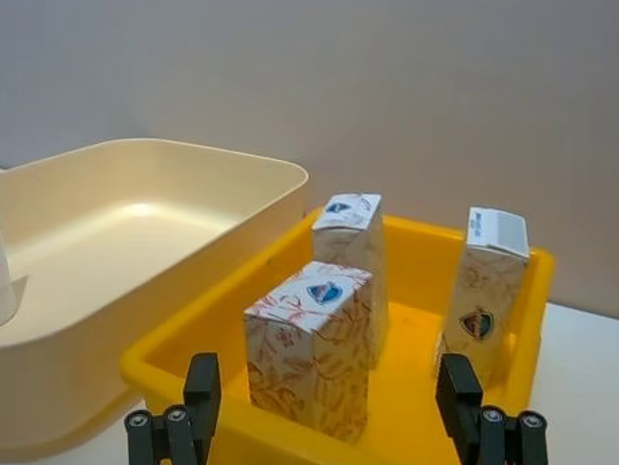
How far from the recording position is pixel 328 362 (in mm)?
236

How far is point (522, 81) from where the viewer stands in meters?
0.401

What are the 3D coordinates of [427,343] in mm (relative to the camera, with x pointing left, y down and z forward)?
(-85, 80, 379)

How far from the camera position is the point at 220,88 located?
0.527m

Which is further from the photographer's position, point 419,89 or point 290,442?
point 419,89

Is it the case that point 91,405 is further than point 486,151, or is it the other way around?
point 486,151

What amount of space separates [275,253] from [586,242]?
25.0 cm

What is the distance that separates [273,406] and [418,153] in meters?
0.283

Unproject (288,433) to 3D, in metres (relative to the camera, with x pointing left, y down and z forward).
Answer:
(0.009, 0.080, 0.205)

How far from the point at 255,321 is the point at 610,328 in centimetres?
32.1

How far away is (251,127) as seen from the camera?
20.73 inches

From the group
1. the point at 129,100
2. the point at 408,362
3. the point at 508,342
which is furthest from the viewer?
the point at 129,100

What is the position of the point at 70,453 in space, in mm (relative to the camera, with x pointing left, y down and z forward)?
(132, 122, 279)

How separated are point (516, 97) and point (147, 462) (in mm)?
375

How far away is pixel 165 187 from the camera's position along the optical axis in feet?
1.932

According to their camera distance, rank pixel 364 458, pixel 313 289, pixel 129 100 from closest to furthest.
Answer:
pixel 364 458 → pixel 313 289 → pixel 129 100

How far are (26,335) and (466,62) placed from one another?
391 millimetres

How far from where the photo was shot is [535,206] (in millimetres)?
429

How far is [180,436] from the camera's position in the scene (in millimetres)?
137

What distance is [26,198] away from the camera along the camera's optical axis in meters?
0.490

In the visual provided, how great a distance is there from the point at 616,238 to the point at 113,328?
1.211 ft

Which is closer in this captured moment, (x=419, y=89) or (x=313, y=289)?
(x=313, y=289)

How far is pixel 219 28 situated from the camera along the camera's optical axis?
50.3cm
